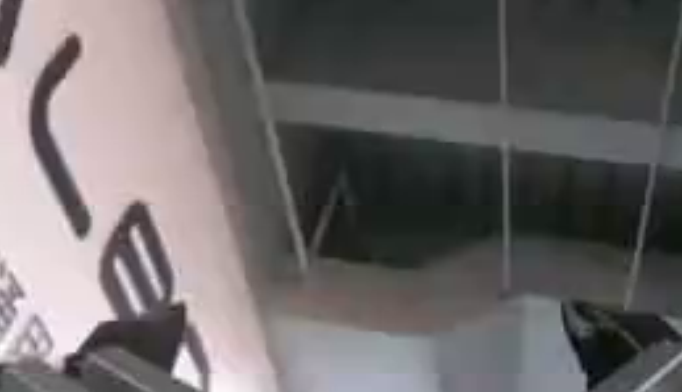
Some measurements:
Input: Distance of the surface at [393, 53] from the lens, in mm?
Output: 190 millimetres
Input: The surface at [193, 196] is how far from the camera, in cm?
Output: 16.9 centimetres
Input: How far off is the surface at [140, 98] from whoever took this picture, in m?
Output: 0.145 metres
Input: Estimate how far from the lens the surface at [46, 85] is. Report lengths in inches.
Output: 4.7 inches
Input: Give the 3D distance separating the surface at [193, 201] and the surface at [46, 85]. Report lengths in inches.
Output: 2.1 inches
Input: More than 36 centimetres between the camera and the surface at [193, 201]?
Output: Nope
